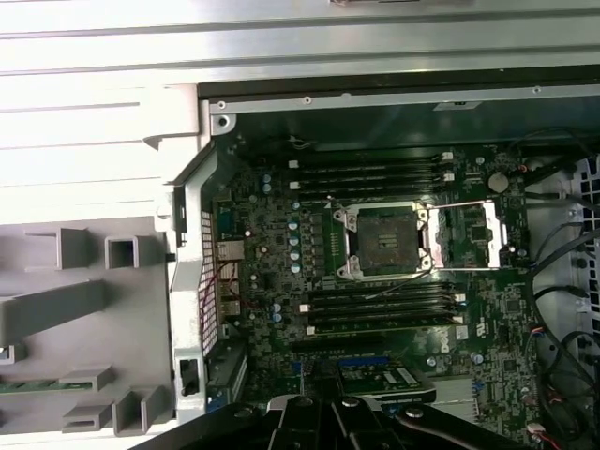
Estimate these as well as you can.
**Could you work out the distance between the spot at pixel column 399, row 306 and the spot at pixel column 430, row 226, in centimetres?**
8.2 centimetres

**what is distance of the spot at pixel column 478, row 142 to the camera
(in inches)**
14.5 inches

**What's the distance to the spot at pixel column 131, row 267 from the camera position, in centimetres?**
37.4 centimetres

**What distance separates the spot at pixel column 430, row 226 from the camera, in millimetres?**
357 millimetres

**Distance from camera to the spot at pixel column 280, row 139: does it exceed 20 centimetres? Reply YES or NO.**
YES

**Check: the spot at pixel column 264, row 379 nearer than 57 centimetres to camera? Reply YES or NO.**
YES

